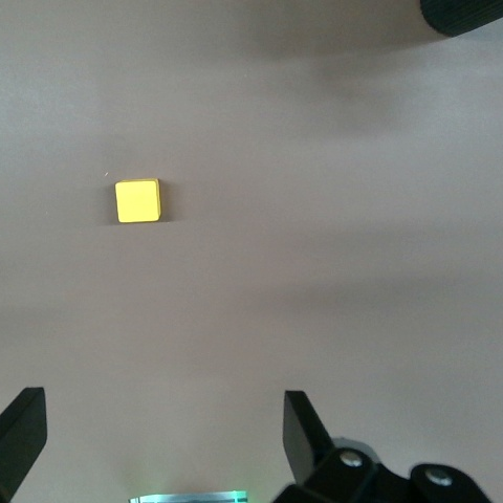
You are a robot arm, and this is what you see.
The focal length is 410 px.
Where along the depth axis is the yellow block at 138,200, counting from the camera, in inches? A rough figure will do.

20 in.

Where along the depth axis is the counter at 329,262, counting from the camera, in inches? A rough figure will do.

23 in.

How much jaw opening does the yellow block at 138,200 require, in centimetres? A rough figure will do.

It's about 5 cm across.

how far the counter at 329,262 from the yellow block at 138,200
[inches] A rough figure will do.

Looks like 11 in.

